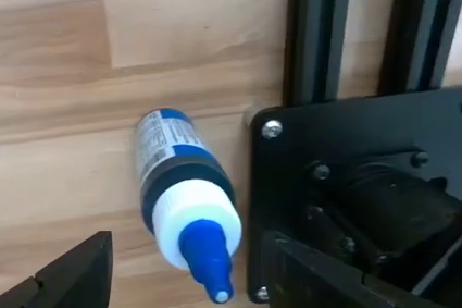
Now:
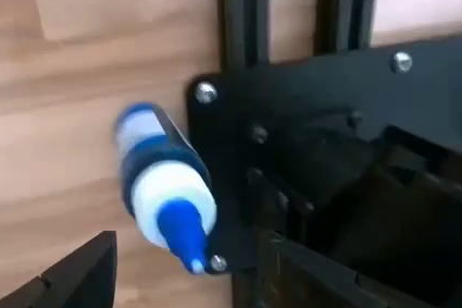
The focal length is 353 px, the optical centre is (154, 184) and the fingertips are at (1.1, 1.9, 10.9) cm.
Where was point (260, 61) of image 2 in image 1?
[327, 97]
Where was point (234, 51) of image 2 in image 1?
[302, 85]
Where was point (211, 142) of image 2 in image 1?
[271, 177]
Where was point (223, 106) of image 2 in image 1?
[285, 140]
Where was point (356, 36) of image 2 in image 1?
[428, 75]
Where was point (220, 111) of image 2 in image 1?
[282, 146]
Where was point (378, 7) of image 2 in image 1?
[453, 47]
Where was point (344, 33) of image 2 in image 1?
[416, 71]
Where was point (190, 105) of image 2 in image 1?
[255, 140]
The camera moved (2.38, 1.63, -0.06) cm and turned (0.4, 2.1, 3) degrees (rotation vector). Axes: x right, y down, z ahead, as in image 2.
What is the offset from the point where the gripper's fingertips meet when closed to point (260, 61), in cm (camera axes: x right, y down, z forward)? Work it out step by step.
Same point in image 1: (327, 97)
Lens distortion: small
Corrected for the turn = (327, 97) rotated by (-0.4, -2.1, -3) degrees = (306, 93)
Disparity in x = 306 − 260 = 46 px
Pixels from centre = 306 − 154 = 152 px
Depth = (focal length × move right − pixels from centre × move ahead) / disparity = (353 × 2.38 − 152 × (-0.06)) / 46 = (840.14 − (-9.12)) / 46 = 849.26 / 46 = 18.5 cm
Right of the camera = (x − centre x) × depth / focal length = (260 − 154) × 18.5 / 353 = 5.6 cm
Down from the camera = (y − centre y) × depth / focal length = (61 − 184) × 18.5 / 353 = -6.4 cm
From the fingertips = (right, down, depth) − fingertips = (5.6, -6.4, 18.5) − (1.1, 1.9, 10.9) = (4.5, -8.3, 7.6) cm
Between the fingers? no
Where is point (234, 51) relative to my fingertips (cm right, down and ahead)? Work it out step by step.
Same point in image 1: (302, 85)
Lens distortion: small
Corrected for the turn = (302, 85) rotated by (-0.4, -2.1, -3) degrees = (282, 82)
Disparity in x = 282 − 234 = 48 px
Pixels from centre = 282 − 154 = 128 px
Depth = (focal length × move right − pixels from centre × move ahead) / disparity = (353 × 2.38 − 128 × (-0.06)) / 48 = (840.14 − (-7.68)) / 48 = 847.82 / 48 = 17.7 cm
Right of the camera = (x − centre x) × depth / focal length = (234 − 154) × 17.7 / 353 = 4.0 cm
Down from the camera = (y − centre y) × depth / focal length = (51 − 184) × 17.7 / 353 = -6.7 cm
From the fingertips = (right, down, depth) − fingertips = (4.0, -6.7, 17.7) − (1.1, 1.9, 10.9) = (2.9, -8.6, 6.8) cm
Between the fingers? no
